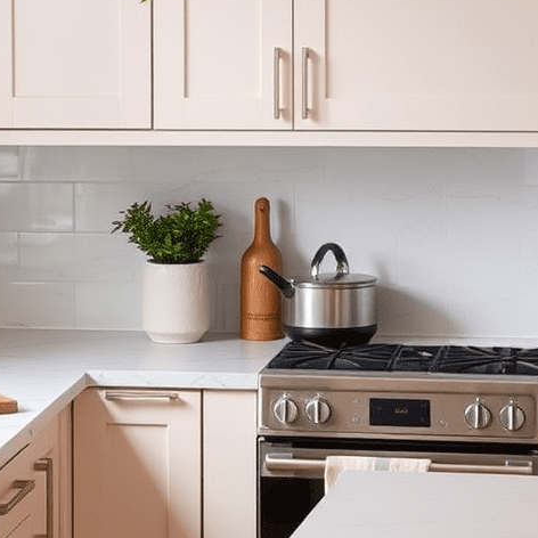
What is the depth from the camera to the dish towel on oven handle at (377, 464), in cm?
295.0
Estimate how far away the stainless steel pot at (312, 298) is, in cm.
396.7
